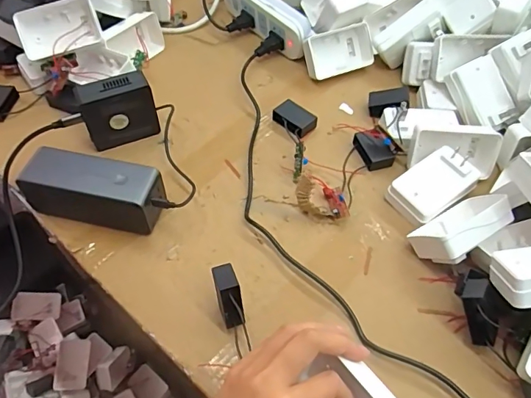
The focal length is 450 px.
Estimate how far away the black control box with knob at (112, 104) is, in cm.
50.3
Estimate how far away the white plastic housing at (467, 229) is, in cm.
43.4
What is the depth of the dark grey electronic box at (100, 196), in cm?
44.7
